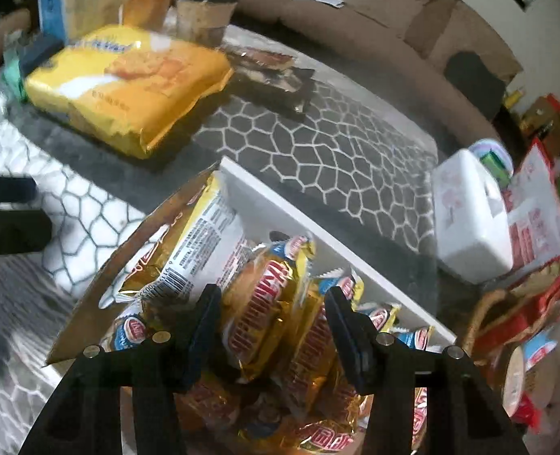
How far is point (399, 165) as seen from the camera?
340 millimetres

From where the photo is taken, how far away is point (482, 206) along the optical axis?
0.232 m

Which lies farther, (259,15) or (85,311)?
(259,15)

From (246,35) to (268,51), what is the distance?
98mm

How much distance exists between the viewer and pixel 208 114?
25.4cm

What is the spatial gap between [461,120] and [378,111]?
690mm

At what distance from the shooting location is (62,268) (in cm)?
14.4

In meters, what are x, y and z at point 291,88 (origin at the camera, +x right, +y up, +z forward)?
(0.014, 0.164, 0.263)

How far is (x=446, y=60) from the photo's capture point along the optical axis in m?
0.851

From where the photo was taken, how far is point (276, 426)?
0.117 metres

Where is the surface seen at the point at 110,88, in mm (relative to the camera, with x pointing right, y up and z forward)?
(-146, 120, 153)

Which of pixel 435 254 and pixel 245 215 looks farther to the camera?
pixel 435 254

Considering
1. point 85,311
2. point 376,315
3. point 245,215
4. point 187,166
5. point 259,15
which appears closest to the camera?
point 85,311

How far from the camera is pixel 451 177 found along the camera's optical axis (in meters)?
0.288

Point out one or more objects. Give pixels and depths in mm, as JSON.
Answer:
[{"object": "packets", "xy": [264, 313], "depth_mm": 129}, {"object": "white tissue box", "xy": [470, 216], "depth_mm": 233}]

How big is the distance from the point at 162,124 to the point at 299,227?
0.445 feet

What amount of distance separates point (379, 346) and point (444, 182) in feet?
1.068

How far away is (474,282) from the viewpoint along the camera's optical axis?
0.273 m
